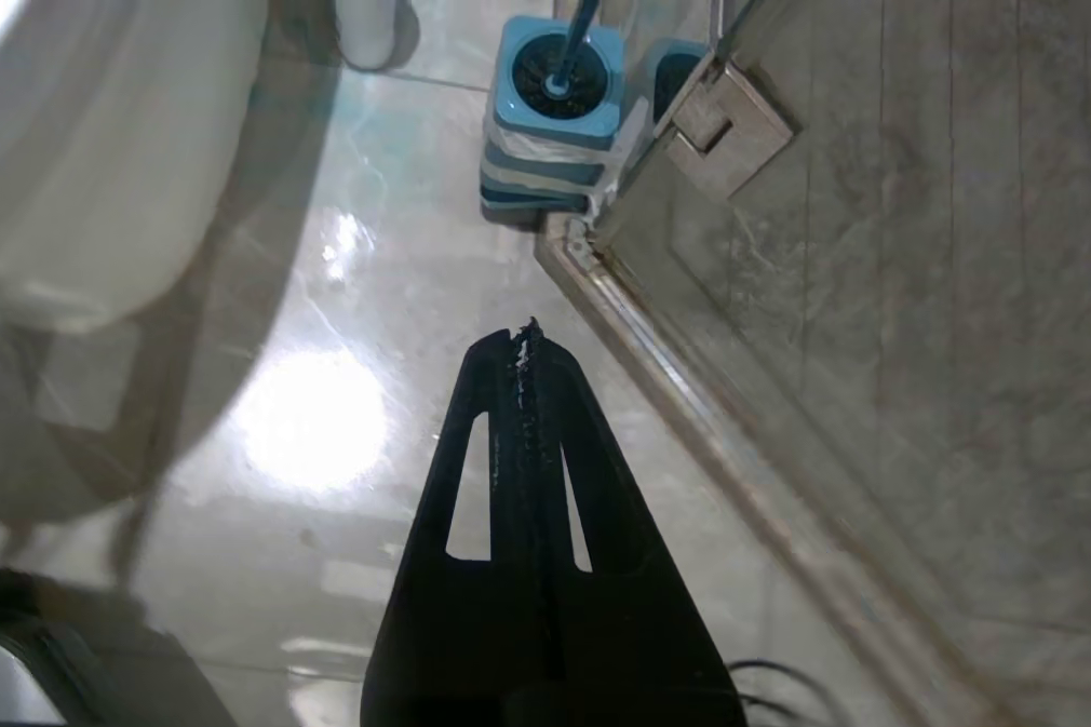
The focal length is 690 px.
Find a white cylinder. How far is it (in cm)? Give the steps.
Location: (372, 36)
Edge pixels: (338, 35), (393, 35)
Size in the image = 393 - 338 = 55 px
Real size ~ 5.3 cm
Depth = focal length * real size / size in the image = 690 * 5.3 / 55 = 66.5 cm
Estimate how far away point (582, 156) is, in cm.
55.2
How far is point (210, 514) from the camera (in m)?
0.608
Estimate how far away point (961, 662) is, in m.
0.536
